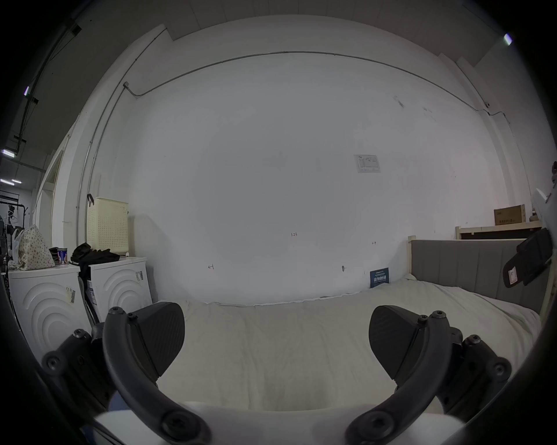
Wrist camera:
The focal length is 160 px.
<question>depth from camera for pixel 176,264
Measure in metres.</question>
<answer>about 0.70 m</answer>
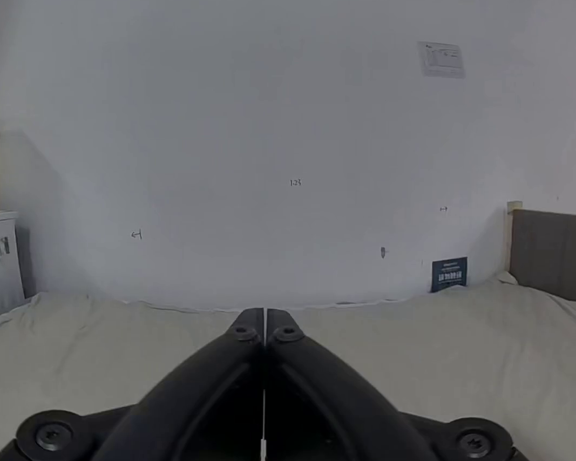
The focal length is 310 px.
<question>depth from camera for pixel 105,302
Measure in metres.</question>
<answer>about 0.99 m</answer>
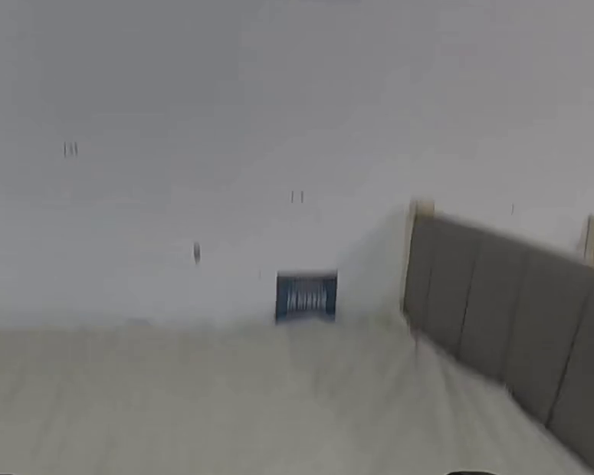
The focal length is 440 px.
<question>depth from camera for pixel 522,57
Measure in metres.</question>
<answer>about 1.30 m</answer>
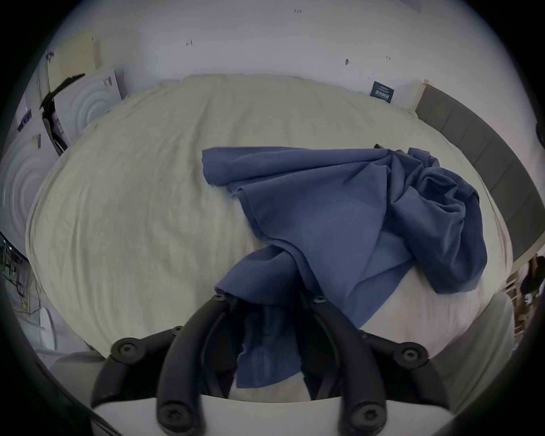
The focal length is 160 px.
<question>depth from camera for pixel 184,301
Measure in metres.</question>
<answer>about 0.11 m</answer>
